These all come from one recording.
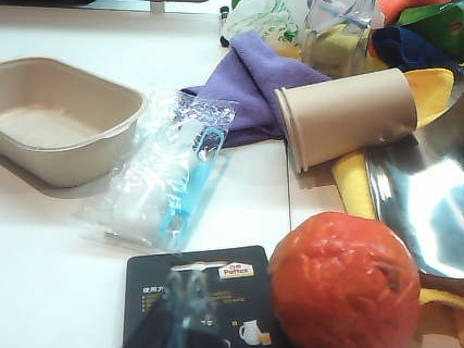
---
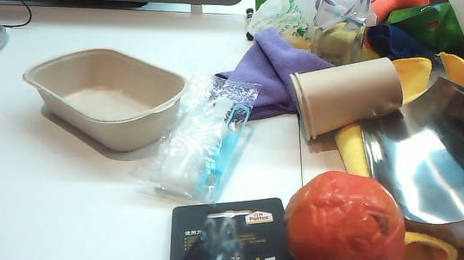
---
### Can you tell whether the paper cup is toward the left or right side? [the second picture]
right

